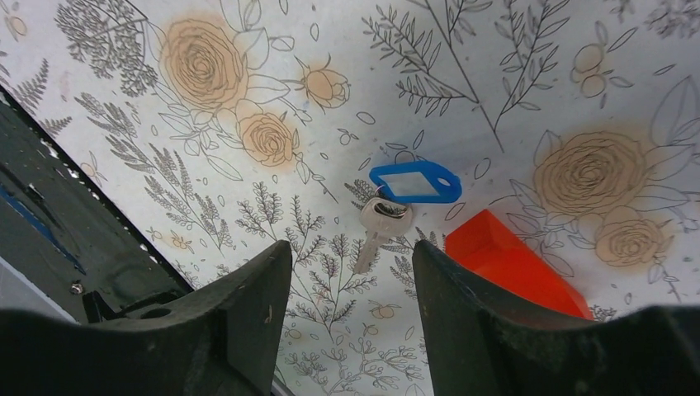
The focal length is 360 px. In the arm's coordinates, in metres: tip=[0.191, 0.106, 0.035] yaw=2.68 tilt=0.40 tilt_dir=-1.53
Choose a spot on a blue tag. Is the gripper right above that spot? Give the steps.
Blue tag: at (416, 181)
Where the gripper would land: (364, 208)
Error right in the image ~ 0.024 m
Error up in the image ~ 0.025 m
Image right, in the arm's axes = (cos(yaw), sin(yaw)) = (cos(2.68), sin(2.68)) = (-0.895, 0.445)
Image up, in the arm's axes = (-sin(yaw), cos(yaw)) = (-0.445, -0.895)
Move = error right * image right + error up * image up = 0.024 * (-0.895, 0.445) + 0.025 * (-0.445, -0.895) = (-0.033, -0.012) m
Goal = tip + move = (0.191, 0.106) + (-0.033, -0.012) = (0.158, 0.094) m
Distance to move = sqrt((-0.033)**2 + (-0.012)**2) = 0.035 m
Lined up (within 0.02 m)? 0.035 >= 0.02, so no
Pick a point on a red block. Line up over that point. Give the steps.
Red block: at (482, 245)
Where the gripper would land: (364, 208)
Error right in the image ~ 0.055 m
Error up in the image ~ -0.003 m
Image right, in the arm's axes = (cos(yaw), sin(yaw)) = (cos(2.68), sin(2.68)) = (-0.895, 0.445)
Image up, in the arm's axes = (-sin(yaw), cos(yaw)) = (-0.445, -0.895)
Move = error right * image right + error up * image up = 0.055 * (-0.895, 0.445) + (-0.003) * (-0.445, -0.895) = (-0.048, 0.027) m
Goal = tip + move = (0.191, 0.106) + (-0.048, 0.027) = (0.143, 0.133) m
Distance to move = sqrt((-0.048)**2 + 0.027**2) = 0.055 m
Lined up to begin with (within 0.02 m)? 0.055 >= 0.02, so no
